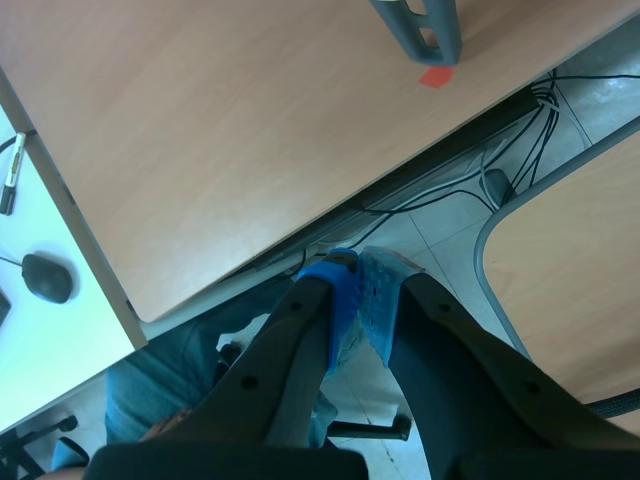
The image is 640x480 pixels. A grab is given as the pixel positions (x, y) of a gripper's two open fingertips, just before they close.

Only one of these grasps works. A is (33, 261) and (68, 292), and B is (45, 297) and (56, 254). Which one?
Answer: B

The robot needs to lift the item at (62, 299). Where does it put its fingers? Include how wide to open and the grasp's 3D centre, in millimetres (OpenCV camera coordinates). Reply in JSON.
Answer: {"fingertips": [[59, 253], [60, 308]], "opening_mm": 87, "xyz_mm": [-390, 50, 576]}

